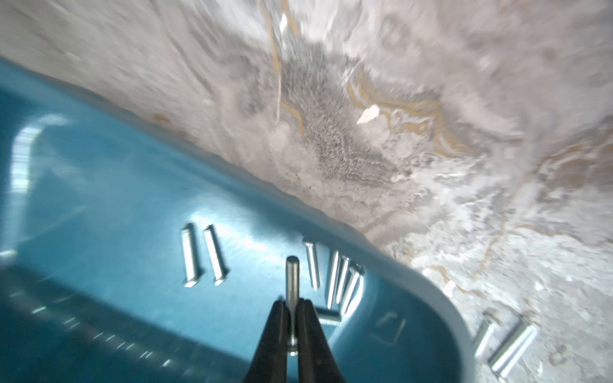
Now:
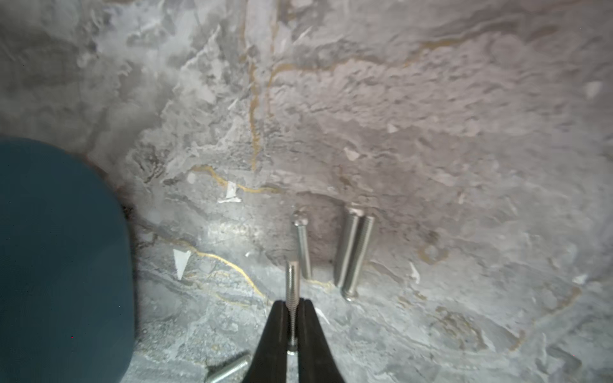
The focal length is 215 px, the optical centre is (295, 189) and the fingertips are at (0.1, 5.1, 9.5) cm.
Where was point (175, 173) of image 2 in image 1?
[416, 265]
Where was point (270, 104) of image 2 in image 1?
[505, 243]
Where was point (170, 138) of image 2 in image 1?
[426, 242]
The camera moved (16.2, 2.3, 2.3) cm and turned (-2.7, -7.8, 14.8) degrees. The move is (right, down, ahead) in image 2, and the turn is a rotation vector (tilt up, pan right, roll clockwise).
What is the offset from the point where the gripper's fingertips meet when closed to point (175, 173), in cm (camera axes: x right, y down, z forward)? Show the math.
Match in image 1: (416, 265)
Lens distortion: small
Without the rotation = (416, 265) rotated by (2.7, 7.8, -14.8) degrees = (472, 221)
Disparity in x = 472 - 175 = 297 px
Pixels from centre = 472 - 295 = 177 px
Depth = (focal length × move right - pixels from centre × move ahead) / disparity = (215 × 16.2 - 177 × 2.3) / 297 = (3483 - 407.1) / 297 = 3075.9 / 297 = 10.4 cm
Right of the camera = (x - centre x) × depth / focal length = (175 - 295) × 10.4 / 215 = -5.8 cm
Down from the camera = (y - centre y) × depth / focal length = (173 - 189) × 10.4 / 215 = -0.8 cm
From the fingertips = (right, down, depth) - fingertips = (-5.8, -0.8, 10.4) - (0.1, 5.1, 9.5) = (-5.9, -5.9, 0.9) cm
Between the fingers? no
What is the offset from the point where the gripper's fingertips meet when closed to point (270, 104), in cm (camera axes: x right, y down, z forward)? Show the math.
Match in image 1: (505, 243)
Lens distortion: small
Without the rotation = (505, 243) rotated by (2.7, 7.8, -14.8) degrees = (577, 172)
Disparity in x = 577 - 270 = 307 px
Pixels from centre = 577 - 295 = 282 px
Depth = (focal length × move right - pixels from centre × move ahead) / disparity = (215 × 16.2 - 282 × 2.3) / 307 = (3483 - 648.6) / 307 = 2834.4 / 307 = 9.2 cm
Right of the camera ≈ -1.1 cm
Down from the camera ≈ -3.4 cm
From the fingertips = (right, down, depth) - fingertips = (-1.1, -3.4, 9.2) - (0.1, 5.1, 9.5) = (-1.2, -8.5, -0.3) cm
Between the fingers? no
